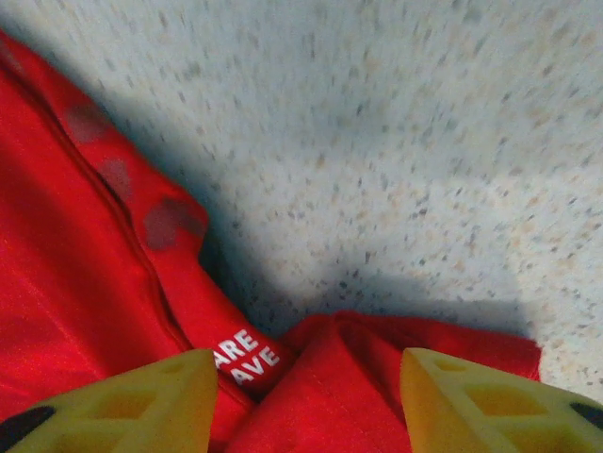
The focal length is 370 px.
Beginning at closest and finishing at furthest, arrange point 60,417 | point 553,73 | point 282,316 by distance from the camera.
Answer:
1. point 60,417
2. point 553,73
3. point 282,316

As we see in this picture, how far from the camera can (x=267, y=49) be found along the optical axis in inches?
5.28

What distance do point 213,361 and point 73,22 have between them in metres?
0.138

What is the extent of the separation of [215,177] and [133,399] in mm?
94

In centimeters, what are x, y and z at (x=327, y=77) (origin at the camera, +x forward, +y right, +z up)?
(13.4, 0.9, 5.6)

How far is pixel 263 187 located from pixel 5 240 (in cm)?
10.6

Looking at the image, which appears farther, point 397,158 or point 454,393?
point 397,158

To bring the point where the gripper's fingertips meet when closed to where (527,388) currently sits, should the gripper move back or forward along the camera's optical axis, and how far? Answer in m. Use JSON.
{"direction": "back", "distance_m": 0.025}

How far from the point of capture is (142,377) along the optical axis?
2.92 inches

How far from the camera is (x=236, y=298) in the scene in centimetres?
16.1

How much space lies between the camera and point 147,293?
0.146m

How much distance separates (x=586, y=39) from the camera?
0.122 metres

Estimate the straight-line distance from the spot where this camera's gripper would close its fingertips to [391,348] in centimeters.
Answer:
5.5

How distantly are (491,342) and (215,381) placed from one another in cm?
10.8

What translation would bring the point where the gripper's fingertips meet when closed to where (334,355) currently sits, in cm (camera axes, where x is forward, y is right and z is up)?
(4.0, 1.0, -1.0)

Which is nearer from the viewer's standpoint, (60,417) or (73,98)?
(60,417)

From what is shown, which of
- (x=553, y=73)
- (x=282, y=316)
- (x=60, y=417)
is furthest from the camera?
(x=282, y=316)

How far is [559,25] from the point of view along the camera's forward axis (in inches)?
4.79

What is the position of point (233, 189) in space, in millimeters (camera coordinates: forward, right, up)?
(149, -28, 17)

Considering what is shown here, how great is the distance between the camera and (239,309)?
162 mm

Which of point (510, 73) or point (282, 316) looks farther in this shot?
point (282, 316)

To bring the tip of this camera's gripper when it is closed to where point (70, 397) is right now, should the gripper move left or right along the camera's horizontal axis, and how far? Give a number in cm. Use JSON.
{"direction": "left", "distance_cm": 4.4}

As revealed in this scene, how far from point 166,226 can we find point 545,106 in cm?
14.1

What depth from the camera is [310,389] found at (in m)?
0.134

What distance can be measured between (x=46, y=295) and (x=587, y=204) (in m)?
0.213

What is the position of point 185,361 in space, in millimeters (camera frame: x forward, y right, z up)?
(82, -26, -29)

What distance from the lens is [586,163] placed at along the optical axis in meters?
0.131
